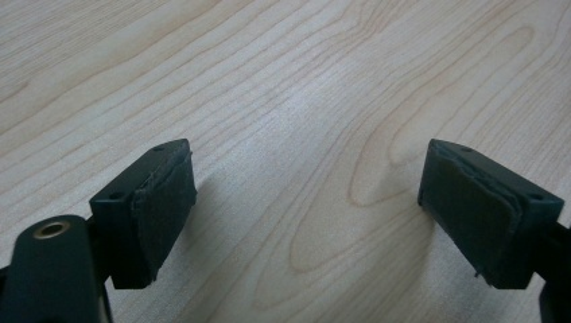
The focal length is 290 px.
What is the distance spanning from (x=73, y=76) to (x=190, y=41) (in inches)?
2.05

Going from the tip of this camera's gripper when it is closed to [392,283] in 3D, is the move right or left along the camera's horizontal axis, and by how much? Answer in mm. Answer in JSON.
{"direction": "right", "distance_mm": 24}

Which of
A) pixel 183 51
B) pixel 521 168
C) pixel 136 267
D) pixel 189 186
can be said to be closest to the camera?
pixel 136 267

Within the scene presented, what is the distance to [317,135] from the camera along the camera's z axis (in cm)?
11.4

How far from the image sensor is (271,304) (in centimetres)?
8.9

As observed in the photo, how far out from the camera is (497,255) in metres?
0.065

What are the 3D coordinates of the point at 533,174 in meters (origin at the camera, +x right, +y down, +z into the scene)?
(0.093, 0.005, 0.109)

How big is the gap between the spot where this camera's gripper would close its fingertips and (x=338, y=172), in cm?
1.1

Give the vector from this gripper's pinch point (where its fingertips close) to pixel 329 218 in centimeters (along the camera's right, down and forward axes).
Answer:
(0.5, 1.8, -1.1)

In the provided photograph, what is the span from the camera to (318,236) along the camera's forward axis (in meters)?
0.098

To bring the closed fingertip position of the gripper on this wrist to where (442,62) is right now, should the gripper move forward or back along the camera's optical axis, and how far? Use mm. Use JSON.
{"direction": "forward", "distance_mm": 19}

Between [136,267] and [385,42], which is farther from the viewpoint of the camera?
[385,42]

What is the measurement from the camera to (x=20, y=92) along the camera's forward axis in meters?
0.121

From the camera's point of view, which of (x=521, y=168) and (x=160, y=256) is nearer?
(x=160, y=256)

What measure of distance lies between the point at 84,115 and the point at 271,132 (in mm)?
76

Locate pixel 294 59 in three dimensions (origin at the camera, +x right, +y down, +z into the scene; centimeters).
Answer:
(0.4, -4.5, 13.0)

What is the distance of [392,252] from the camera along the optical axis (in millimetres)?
96

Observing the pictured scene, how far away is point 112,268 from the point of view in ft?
0.208

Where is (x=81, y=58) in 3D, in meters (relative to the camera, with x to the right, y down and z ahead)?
(-0.091, -0.046, 0.129)

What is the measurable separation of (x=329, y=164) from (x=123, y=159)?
7.7 centimetres

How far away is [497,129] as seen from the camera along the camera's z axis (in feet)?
0.382

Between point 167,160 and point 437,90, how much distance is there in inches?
4.36

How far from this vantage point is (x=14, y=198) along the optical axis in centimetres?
10.1

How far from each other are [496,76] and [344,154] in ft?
0.266

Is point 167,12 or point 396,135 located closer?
point 396,135

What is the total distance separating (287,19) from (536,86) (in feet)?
0.377

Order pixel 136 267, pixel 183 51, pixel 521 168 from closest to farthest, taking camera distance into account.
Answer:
pixel 136 267 < pixel 521 168 < pixel 183 51
